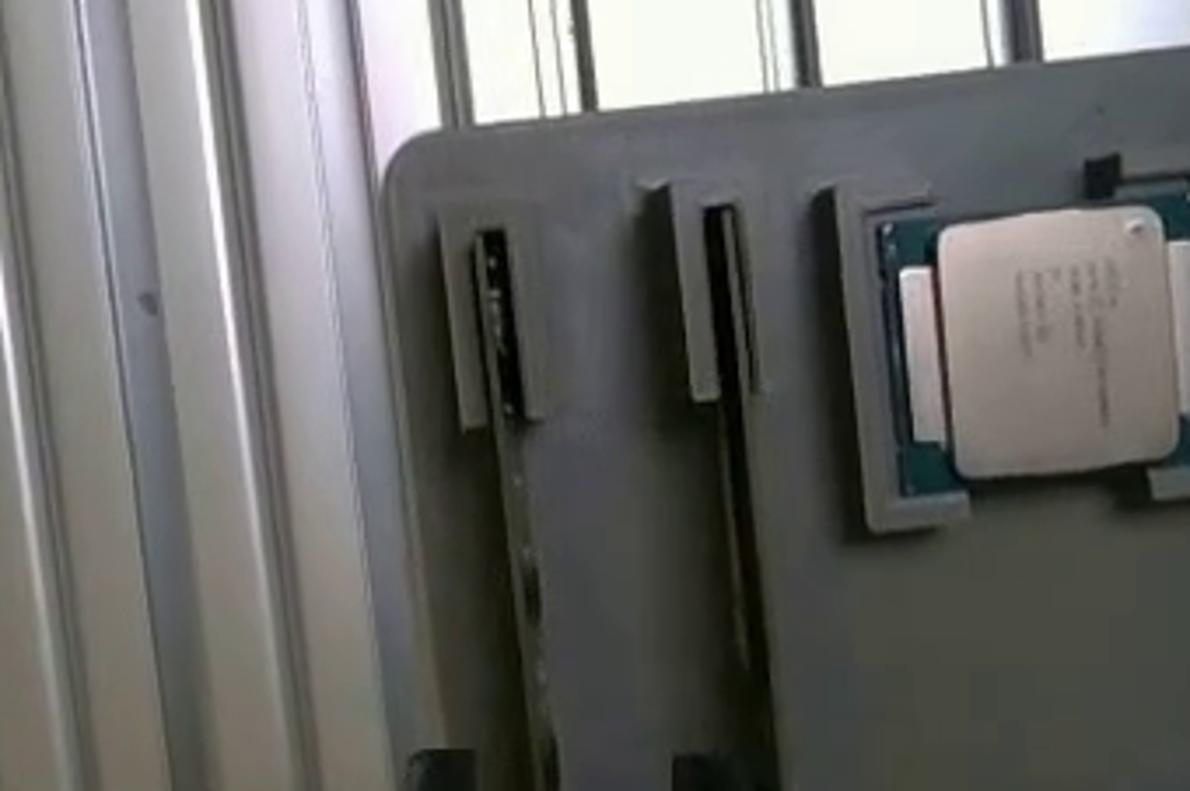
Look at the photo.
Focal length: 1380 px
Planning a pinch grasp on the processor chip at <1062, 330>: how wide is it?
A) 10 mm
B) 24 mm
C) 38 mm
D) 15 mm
C
